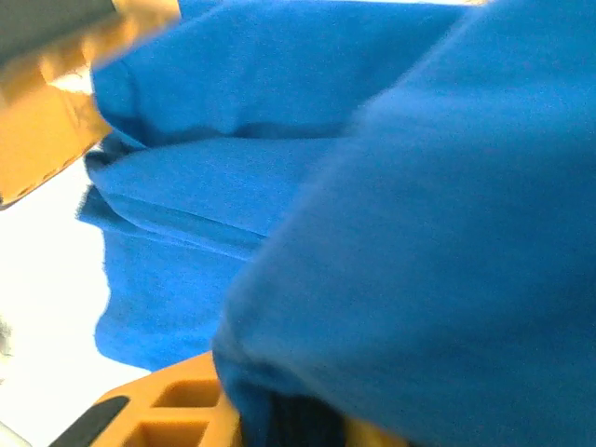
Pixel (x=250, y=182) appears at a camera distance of 150 mm.
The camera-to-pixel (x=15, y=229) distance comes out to 262 mm.
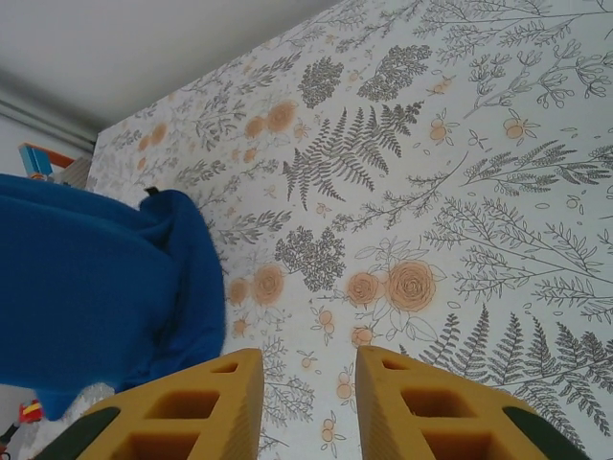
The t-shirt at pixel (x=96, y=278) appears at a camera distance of 345 mm.
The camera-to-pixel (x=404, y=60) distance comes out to 354 mm.
